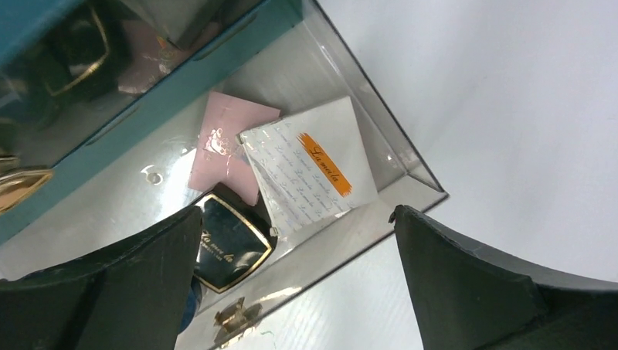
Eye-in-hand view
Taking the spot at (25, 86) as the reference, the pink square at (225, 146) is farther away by 13.4cm.
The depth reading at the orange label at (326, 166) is 23.0cm.
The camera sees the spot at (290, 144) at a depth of 22.4cm.
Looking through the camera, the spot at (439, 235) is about 10.5cm away.
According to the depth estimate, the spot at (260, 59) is 24.3cm from the camera.
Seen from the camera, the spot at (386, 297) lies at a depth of 26.9cm.
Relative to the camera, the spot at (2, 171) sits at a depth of 12.6cm.
